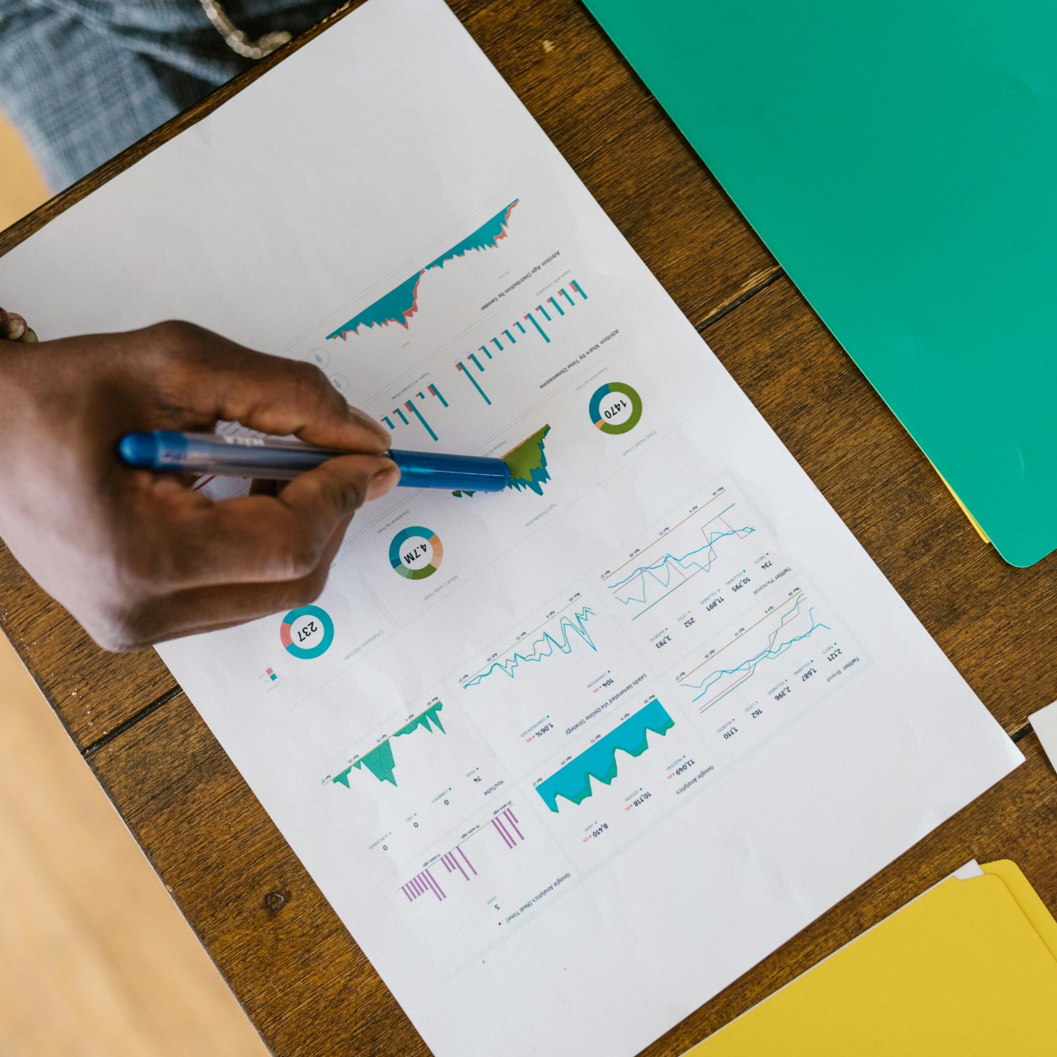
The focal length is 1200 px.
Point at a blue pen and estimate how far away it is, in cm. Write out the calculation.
Pixel: (297, 458)
Opposite edges: (120, 446), (509, 474)
Size in the image = √((509 - 120)² + (474 - 446)²) = 390 px
True size ≈ 11.6 cm
Distance = focal length × true size / size in the image = 1200 × 11.6 / 390 = 35.7 cm
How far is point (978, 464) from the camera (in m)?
0.42
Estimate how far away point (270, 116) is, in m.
0.44
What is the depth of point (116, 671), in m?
0.42
